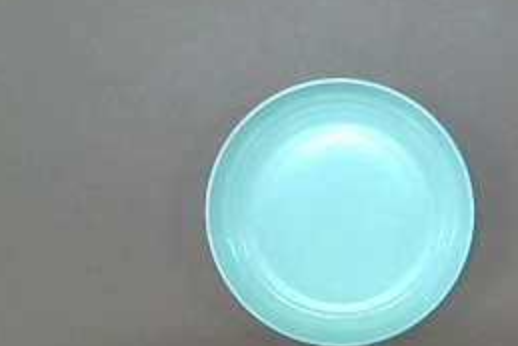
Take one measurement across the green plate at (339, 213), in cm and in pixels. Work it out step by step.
Physical size ~ 19.7 cm
Edge pixels: (205, 213), (475, 213)
Size in pixels = 475 - 205 = 270 px
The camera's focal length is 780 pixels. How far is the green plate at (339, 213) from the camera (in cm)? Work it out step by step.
Distance from the camera = focal length * physical size / size in pixels = 780 * 19.7 / 270 = 56.9 cm
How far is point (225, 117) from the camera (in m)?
0.58
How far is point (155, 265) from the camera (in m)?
0.60
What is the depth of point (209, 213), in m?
0.57
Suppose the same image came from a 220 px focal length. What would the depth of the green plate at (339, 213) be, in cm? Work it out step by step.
Distance from the camera = focal length * physical size / size in pixels = 220 * 19.7 / 270 = 16.1 cm
